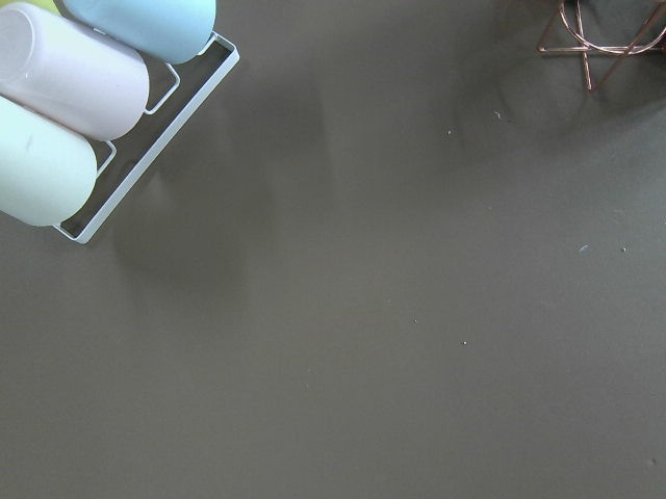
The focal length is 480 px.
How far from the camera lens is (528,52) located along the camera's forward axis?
44.3cm

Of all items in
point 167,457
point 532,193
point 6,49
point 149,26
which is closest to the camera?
point 6,49

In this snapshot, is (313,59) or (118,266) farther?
(313,59)

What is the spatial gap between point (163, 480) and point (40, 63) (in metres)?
0.31

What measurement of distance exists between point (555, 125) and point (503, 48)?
0.09 m

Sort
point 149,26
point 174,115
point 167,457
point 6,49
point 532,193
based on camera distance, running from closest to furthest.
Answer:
1. point 6,49
2. point 149,26
3. point 167,457
4. point 532,193
5. point 174,115

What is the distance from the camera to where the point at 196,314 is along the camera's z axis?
1.339ft

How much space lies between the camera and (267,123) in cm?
44.3

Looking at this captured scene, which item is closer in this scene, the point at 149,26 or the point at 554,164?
the point at 149,26

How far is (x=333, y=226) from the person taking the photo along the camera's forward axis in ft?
1.37

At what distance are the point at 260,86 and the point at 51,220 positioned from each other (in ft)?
0.71

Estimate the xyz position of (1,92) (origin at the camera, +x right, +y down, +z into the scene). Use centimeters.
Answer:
(-20.4, -9.9, 29.6)

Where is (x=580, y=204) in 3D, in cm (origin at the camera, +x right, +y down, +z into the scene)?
(20.9, -4.1, 40.9)

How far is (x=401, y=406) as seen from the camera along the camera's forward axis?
382mm

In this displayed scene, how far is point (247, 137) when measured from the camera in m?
0.44

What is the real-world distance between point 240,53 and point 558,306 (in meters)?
0.36

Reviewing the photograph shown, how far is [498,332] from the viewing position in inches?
15.37

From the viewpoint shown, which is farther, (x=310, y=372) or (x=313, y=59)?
(x=313, y=59)

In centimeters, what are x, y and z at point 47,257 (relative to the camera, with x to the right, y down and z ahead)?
(-25.3, 0.4, 42.7)

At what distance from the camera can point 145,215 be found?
0.43 meters

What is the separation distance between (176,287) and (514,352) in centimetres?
28.5

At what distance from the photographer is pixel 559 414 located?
0.37m

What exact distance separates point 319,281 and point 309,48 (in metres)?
0.22
